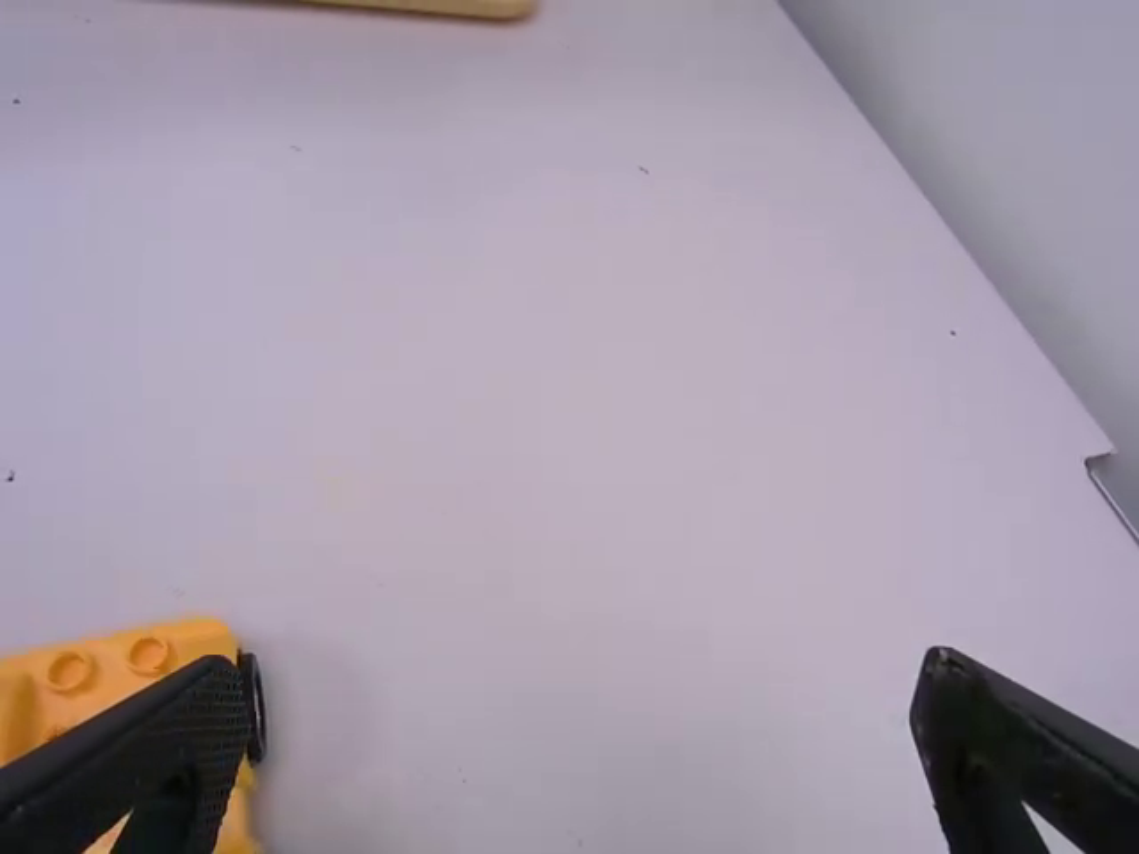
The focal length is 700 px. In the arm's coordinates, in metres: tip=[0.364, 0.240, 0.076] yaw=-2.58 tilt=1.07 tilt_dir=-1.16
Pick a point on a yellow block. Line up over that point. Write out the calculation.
Yellow block: at (57, 685)
Going straight down, the gripper lands at: (468, 795)
Offset right in the image ~ -0.096 m
Offset up in the image ~ 0.017 m
Image right, in the arm's axes = (cos(yaw), sin(yaw)) = (cos(-2.58), sin(-2.58)) = (-0.846, -0.533)
Image up, in the arm's axes = (-sin(yaw), cos(yaw)) = (0.533, -0.846)
Move = offset right * image right + offset up * image up = -0.096 * (-0.846, -0.533) + 0.017 * (0.533, -0.846) = (0.090, 0.037) m
New position = tip + move = (0.364, 0.240) + (0.090, 0.037) = (0.454, 0.277) m
Distance to move = sqrt(0.090**2 + 0.037**2) = 0.097 m
Lined up before moving (within 0.02 m)? 0.097 >= 0.02, so no
